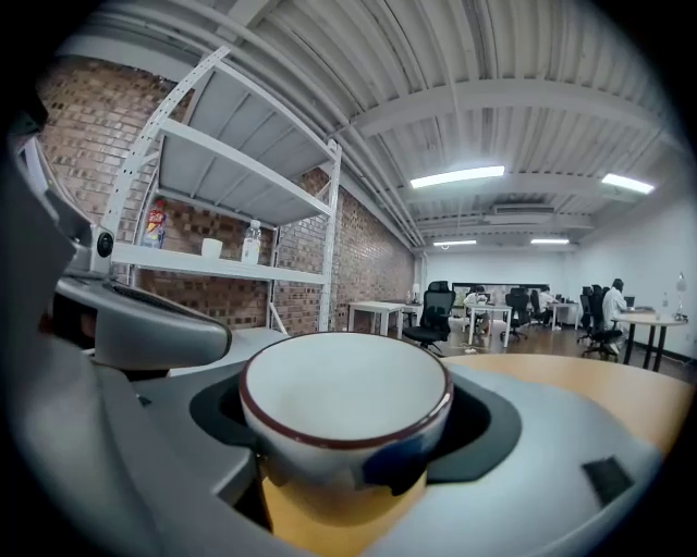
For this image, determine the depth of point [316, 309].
1.75 metres.
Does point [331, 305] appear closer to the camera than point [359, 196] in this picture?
Yes.
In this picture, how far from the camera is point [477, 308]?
2.48 metres.
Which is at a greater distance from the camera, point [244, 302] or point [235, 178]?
Point [244, 302].
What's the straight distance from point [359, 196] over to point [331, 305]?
1.75 metres.
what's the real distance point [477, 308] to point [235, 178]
3.56 metres.
